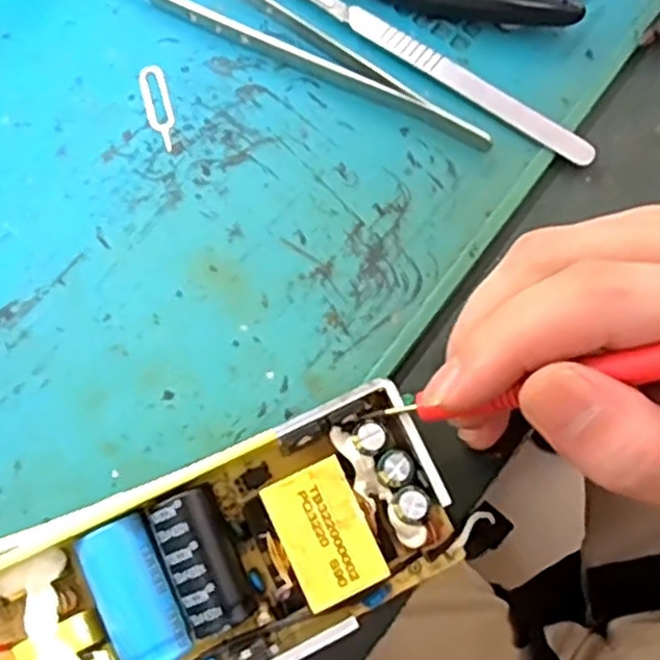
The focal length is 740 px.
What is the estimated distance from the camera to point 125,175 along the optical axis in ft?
0.805

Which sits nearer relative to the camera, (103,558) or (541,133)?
(103,558)

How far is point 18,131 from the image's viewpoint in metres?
0.248

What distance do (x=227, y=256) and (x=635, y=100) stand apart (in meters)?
0.153

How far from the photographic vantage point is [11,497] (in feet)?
0.717

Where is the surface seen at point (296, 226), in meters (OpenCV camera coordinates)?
(-0.011, -0.034, 0.242)

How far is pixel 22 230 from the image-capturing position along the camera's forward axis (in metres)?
0.240

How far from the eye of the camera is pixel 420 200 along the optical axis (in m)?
0.245

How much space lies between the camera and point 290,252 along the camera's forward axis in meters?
0.239

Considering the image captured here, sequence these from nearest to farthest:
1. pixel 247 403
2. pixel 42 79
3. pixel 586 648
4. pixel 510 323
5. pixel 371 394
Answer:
1. pixel 510 323
2. pixel 371 394
3. pixel 247 403
4. pixel 42 79
5. pixel 586 648

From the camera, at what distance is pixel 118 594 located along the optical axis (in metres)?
0.191

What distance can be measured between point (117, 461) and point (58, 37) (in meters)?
0.150

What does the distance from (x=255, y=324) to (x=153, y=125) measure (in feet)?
0.256

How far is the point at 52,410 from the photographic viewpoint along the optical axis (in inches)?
8.87

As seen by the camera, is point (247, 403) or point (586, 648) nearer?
point (247, 403)

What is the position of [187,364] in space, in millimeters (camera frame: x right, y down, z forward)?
(-44, 11, 230)

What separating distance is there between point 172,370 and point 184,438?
0.022 m

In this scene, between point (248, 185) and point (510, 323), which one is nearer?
point (510, 323)

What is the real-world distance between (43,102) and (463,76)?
144 millimetres

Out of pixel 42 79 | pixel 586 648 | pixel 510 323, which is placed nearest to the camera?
pixel 510 323

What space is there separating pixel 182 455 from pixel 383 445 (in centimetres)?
6.1

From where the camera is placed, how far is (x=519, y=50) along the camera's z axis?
10.25 inches

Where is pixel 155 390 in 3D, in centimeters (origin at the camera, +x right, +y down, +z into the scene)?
(-5.3, 1.8, 22.8)
